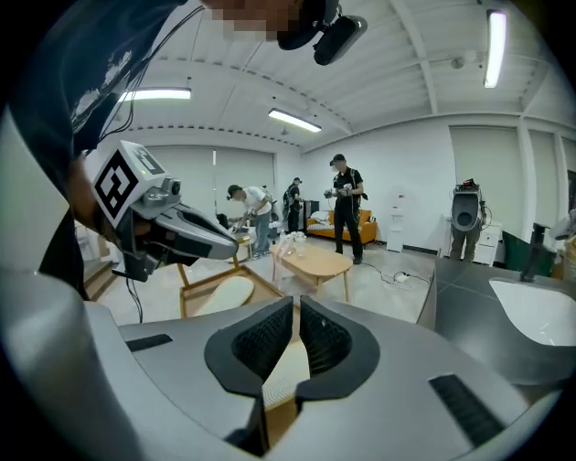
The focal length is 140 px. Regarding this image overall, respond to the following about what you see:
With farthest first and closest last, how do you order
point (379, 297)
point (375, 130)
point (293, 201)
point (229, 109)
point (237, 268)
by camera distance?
1. point (293, 201)
2. point (375, 130)
3. point (229, 109)
4. point (379, 297)
5. point (237, 268)

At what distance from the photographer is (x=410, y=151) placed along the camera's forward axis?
6.411 ft

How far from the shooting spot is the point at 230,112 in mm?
2195

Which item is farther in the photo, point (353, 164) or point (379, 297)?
point (353, 164)

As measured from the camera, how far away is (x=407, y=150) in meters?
2.004

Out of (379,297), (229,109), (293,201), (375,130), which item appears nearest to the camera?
(379,297)

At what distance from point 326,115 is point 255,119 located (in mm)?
1552

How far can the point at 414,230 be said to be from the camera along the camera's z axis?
216.4cm

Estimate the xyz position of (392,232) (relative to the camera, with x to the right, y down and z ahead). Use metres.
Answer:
(2.050, 0.041, 2.316)

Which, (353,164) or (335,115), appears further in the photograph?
(353,164)

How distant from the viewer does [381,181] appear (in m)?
2.603

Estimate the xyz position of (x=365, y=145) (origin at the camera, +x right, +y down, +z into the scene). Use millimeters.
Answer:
(1817, -2025, 2724)

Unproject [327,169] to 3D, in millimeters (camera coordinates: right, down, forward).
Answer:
(1143, -1769, 3736)

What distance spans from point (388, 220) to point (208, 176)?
444.2cm

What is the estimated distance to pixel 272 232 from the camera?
13.438ft

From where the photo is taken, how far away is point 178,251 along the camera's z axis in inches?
5.14

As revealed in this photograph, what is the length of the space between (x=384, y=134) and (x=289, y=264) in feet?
11.107

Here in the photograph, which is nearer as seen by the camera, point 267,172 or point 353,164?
point 353,164

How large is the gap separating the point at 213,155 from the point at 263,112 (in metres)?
1.735

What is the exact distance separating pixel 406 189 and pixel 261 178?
12.225ft

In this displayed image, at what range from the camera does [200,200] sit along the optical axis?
319.5 centimetres

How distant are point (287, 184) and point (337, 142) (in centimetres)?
194.0

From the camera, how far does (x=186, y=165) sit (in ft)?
9.366
